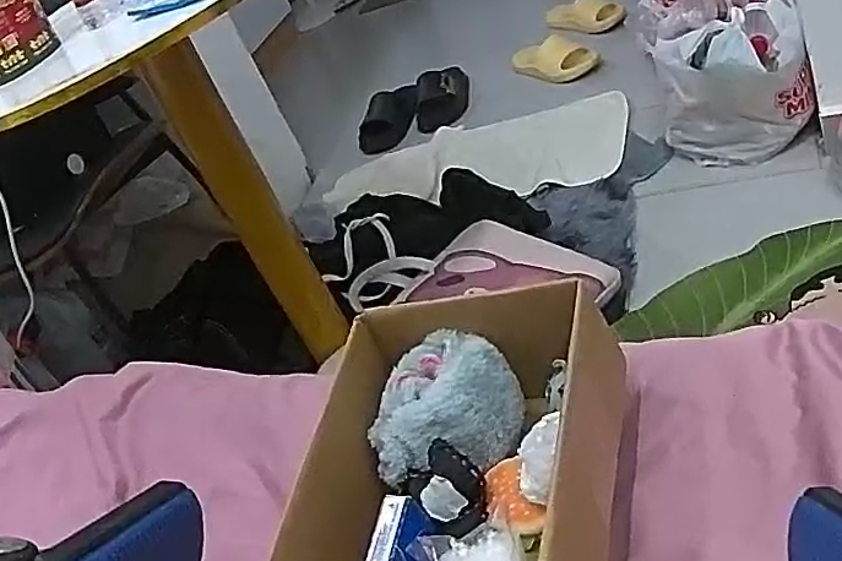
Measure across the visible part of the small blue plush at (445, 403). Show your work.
Real size ≈ 9.0 cm
Edge pixels: (377, 419), (520, 387)
Size in the image = √((520 - 377)² + (419 - 387)²) = 147 px
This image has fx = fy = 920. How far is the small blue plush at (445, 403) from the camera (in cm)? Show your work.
Distance = focal length × real size / size in the image = 920 × 9.0 / 147 = 56.3 cm
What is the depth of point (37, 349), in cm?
147.7
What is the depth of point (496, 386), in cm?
54.3
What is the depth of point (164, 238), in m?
1.754
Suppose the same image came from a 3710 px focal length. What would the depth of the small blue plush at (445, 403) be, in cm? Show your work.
Distance = focal length × real size / size in the image = 3710 × 9.0 / 147 = 227.1 cm
